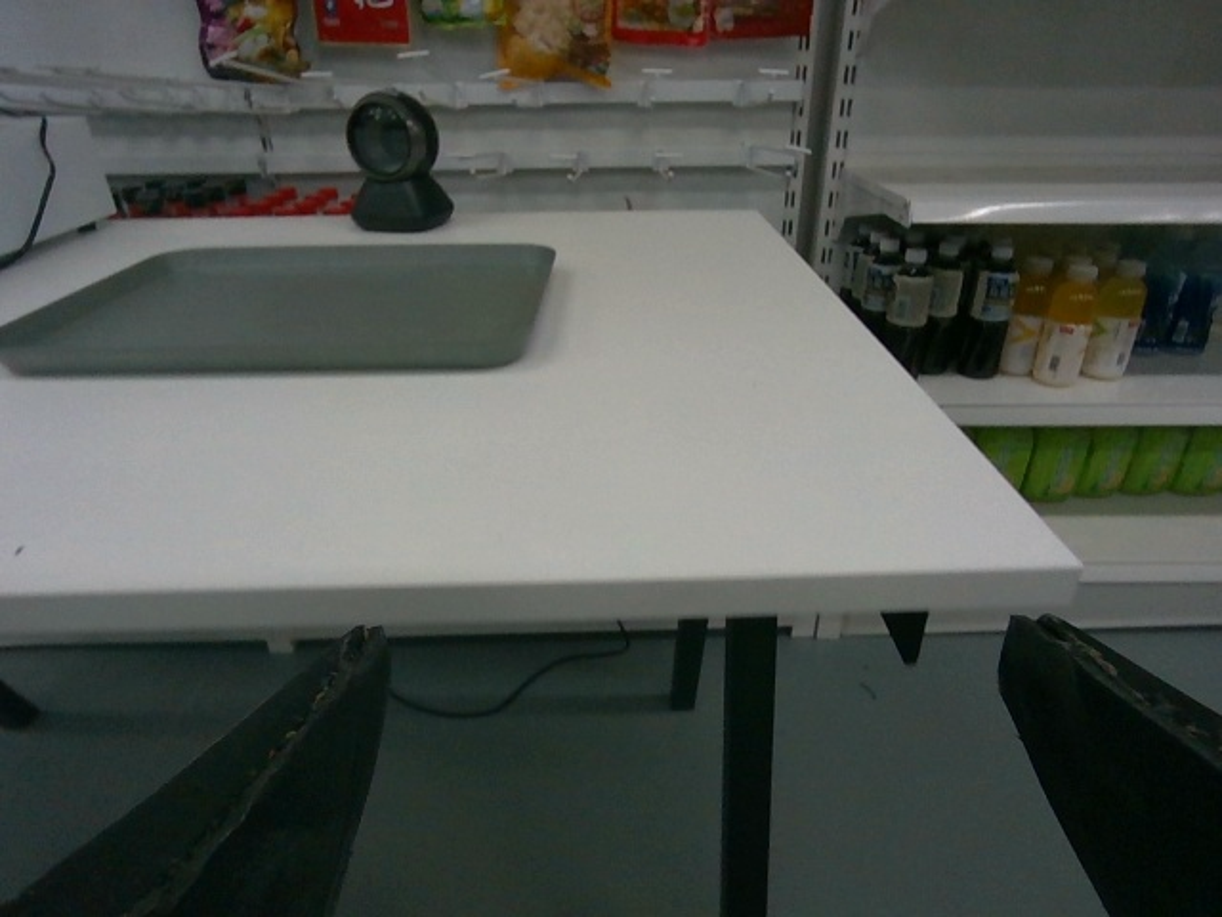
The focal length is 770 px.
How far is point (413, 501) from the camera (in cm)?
34.8
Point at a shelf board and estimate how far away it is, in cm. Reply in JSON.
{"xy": [909, 195], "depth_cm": 104.2}
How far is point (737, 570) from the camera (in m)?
0.306
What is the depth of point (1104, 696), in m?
0.082
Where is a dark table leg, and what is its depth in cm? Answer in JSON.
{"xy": [745, 734], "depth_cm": 60.7}
